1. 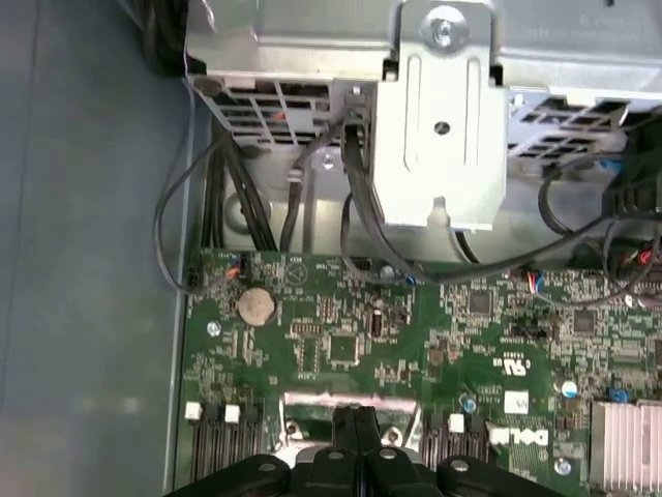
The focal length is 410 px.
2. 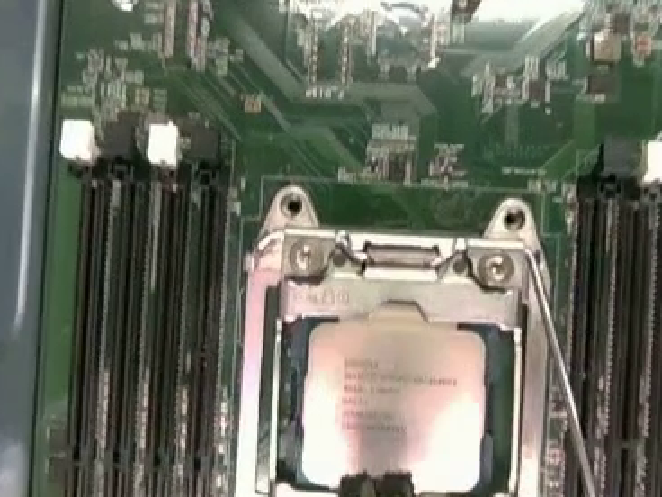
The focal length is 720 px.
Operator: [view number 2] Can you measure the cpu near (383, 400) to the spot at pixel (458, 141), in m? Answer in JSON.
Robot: {"value_m": 0.066}
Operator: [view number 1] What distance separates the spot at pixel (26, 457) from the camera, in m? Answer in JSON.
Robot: {"value_m": 0.116}
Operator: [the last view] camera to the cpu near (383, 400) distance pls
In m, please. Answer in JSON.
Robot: {"value_m": 0.173}
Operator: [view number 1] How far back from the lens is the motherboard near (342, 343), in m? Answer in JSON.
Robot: {"value_m": 0.226}
